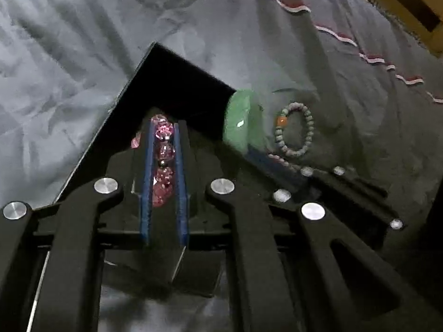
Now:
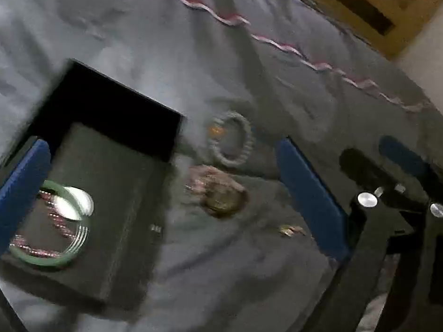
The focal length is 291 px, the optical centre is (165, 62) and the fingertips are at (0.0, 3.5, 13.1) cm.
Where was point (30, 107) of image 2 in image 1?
[112, 92]
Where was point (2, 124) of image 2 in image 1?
[75, 109]
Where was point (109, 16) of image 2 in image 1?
out of view
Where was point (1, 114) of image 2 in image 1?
[74, 99]
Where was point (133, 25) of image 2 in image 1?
[204, 9]
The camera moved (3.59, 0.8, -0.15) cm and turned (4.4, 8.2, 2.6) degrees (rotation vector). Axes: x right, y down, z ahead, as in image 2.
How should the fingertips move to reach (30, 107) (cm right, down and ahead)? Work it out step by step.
Same point in image 1: (112, 92)
Lens distortion: too large to triangulate
Estimated depth: about 25.3 cm
Right of the camera: about -12.8 cm
Down from the camera: about 4.3 cm
Offset = (right, down, depth) - fingertips = (-12.8, 4.3, 25.3) - (0.0, 3.5, 13.1) = (-12.8, 0.8, 12.2) cm
Would the fingertips close on that exact spot? no
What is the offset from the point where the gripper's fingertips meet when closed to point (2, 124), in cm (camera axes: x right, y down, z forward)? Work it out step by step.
Same point in image 1: (75, 109)
Lens distortion: too large to triangulate
Estimated depth: about 22.6 cm
Right of the camera: about -14.6 cm
Down from the camera: about 5.5 cm
Offset = (right, down, depth) - fingertips = (-14.6, 5.5, 22.6) - (0.0, 3.5, 13.1) = (-14.6, 2.0, 9.5) cm
Would the fingertips close on that exact spot? no
